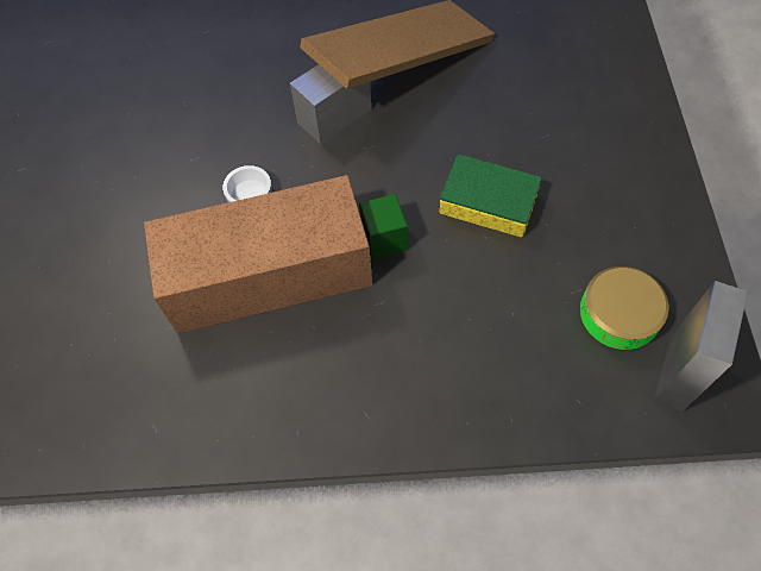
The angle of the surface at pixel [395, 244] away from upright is 0°.
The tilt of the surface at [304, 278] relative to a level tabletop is 90°.
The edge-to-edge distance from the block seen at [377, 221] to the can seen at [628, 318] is 19.9 centimetres.
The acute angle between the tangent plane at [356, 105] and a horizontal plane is 90°.
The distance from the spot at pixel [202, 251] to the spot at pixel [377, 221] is 18.7 centimetres.
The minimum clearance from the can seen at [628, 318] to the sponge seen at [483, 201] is 9.4 centimetres.
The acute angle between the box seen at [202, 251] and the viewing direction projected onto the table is 79°.
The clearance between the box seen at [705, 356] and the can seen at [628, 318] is 1.4 centimetres.
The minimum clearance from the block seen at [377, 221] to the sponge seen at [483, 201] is 5.0 centimetres.
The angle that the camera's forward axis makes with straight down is 28°.
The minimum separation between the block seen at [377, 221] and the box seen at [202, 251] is 0.6 centimetres.
